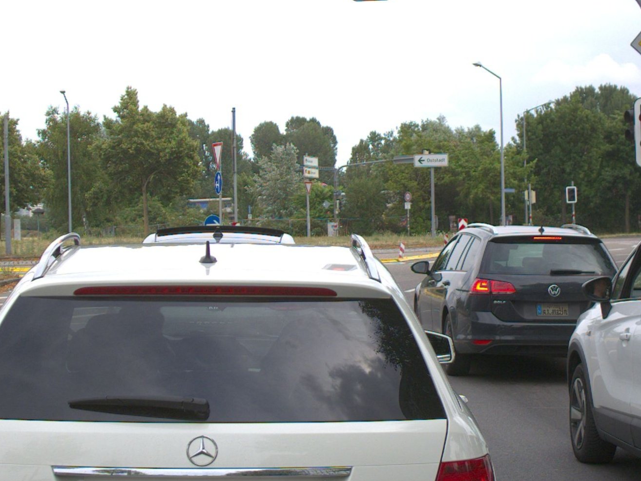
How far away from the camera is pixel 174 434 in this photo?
14.0 ft

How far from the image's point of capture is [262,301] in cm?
460

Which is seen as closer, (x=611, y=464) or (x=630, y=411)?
(x=630, y=411)

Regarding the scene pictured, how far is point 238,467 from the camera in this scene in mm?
4258

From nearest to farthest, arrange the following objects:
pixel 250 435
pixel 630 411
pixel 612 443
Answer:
1. pixel 250 435
2. pixel 630 411
3. pixel 612 443

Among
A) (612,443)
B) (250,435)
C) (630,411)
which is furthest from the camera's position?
(612,443)

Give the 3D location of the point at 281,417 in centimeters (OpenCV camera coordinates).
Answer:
(-10, 46, 435)

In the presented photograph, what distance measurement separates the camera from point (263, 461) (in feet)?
14.0

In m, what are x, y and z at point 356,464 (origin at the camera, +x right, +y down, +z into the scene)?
(0.09, 0.57, 4.31)

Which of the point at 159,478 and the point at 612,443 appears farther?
the point at 612,443

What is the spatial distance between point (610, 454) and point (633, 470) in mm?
167

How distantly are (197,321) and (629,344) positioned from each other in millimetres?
5484

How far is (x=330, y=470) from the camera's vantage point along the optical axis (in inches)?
169

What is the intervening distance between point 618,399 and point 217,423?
5.76 meters

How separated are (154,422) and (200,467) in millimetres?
183

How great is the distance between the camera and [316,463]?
4276mm

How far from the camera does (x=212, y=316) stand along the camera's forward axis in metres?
4.53

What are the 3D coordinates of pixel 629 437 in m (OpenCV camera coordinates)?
(1.74, 1.10, 9.49)

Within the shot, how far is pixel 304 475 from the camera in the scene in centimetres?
426

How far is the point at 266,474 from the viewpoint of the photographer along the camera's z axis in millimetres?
4267

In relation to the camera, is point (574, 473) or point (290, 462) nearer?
point (290, 462)

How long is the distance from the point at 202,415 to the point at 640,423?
211 inches

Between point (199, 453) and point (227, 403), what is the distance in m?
0.15
